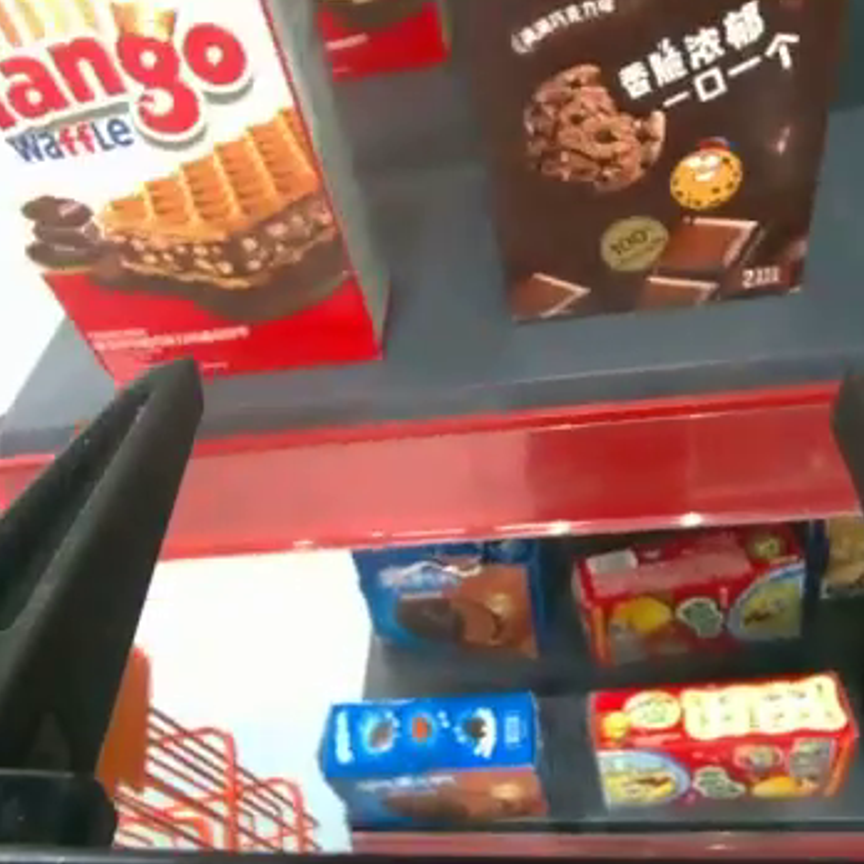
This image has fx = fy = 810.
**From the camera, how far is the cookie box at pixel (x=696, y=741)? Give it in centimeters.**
roughly 47.6 centimeters

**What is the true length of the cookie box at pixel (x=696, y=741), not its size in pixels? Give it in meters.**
roughly 0.148 meters

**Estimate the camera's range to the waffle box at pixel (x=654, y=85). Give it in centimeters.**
roughly 20.0 centimeters

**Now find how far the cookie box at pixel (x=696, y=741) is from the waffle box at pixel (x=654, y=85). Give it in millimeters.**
roughly 394 millimeters

